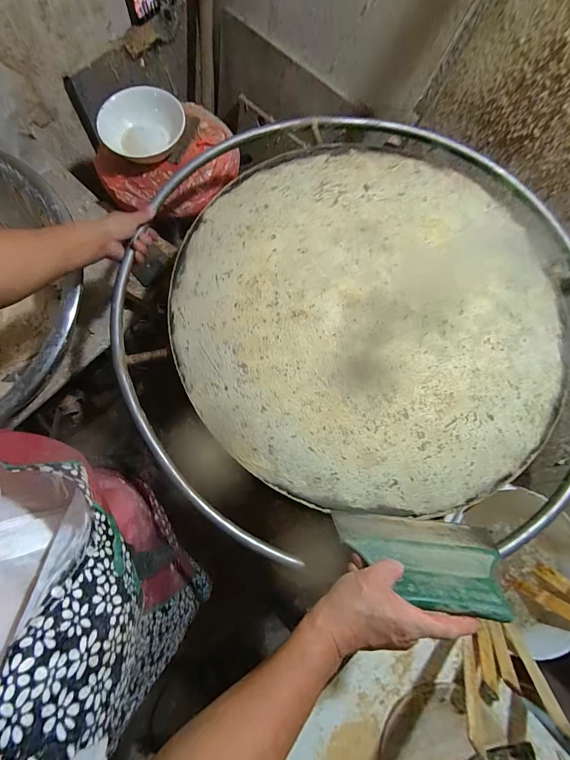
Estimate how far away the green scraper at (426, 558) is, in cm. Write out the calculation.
Opposite edges: (332, 513), (512, 620)
Physical span ≈ 24.6 cm
Span in the image = √((512 - 332)² + (620 - 513)²) = 209 px
Focal length ≈ 340 px
Depth = focal length × physical span / span in the image = 340 × 24.6 / 209 = 40.0 cm
